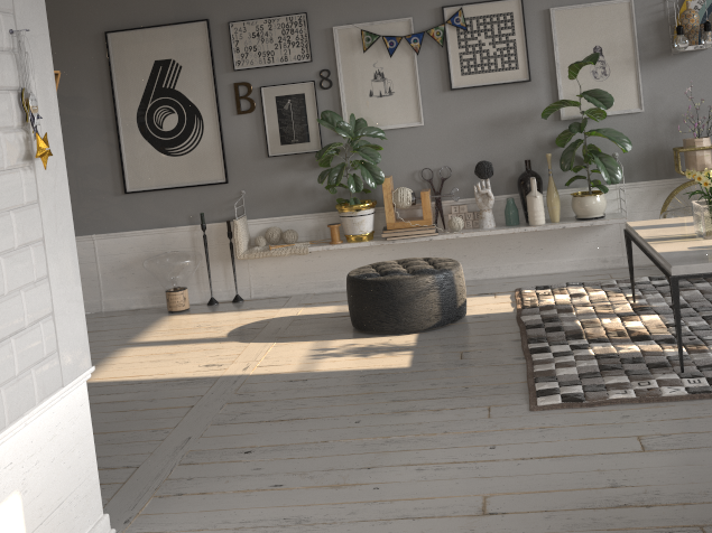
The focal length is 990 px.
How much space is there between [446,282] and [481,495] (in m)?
2.47

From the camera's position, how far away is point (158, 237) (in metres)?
7.58

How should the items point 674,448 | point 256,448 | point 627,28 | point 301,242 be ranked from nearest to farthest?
point 674,448, point 256,448, point 627,28, point 301,242

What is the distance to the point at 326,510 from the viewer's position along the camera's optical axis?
357cm

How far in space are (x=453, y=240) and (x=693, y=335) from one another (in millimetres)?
2448

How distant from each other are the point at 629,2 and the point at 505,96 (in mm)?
1083

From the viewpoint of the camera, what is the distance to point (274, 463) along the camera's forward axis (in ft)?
13.4

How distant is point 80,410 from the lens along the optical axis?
3414 mm

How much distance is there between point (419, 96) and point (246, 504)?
160 inches

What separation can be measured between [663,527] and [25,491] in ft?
6.32

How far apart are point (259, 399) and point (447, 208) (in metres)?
2.78

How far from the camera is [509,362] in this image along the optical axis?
510 centimetres

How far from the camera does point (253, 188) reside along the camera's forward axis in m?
7.41

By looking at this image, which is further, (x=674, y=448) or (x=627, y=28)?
(x=627, y=28)

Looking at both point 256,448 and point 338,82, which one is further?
point 338,82

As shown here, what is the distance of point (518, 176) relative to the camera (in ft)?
23.5

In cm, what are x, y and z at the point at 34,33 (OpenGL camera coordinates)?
(-105, 76, -317)

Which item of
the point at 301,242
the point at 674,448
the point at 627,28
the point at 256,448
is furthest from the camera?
the point at 301,242

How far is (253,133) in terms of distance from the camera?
7340mm

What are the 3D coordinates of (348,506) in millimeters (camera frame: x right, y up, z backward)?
(-28, -832, -3582)

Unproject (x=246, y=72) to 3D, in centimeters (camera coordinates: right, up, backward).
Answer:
(-82, 144, -726)

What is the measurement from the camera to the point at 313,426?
14.7 ft

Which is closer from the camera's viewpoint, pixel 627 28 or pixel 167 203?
pixel 627 28
